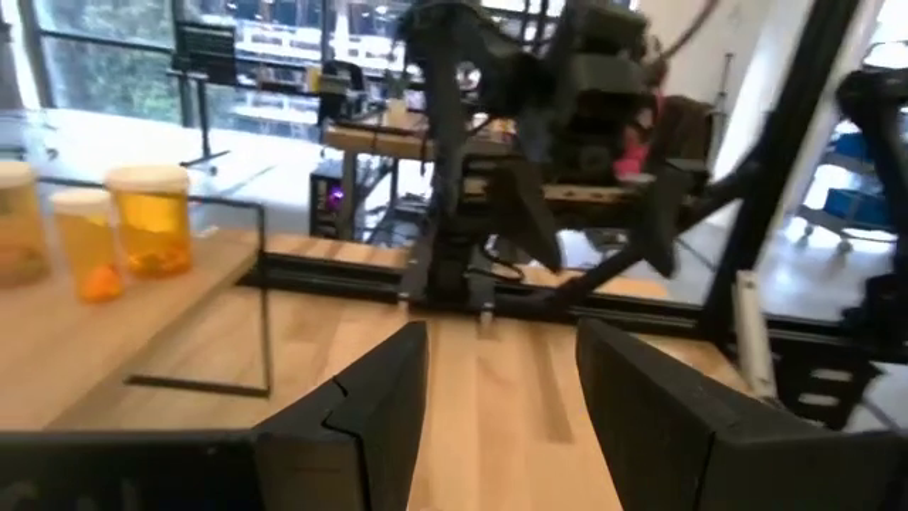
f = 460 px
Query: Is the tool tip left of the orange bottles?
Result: no
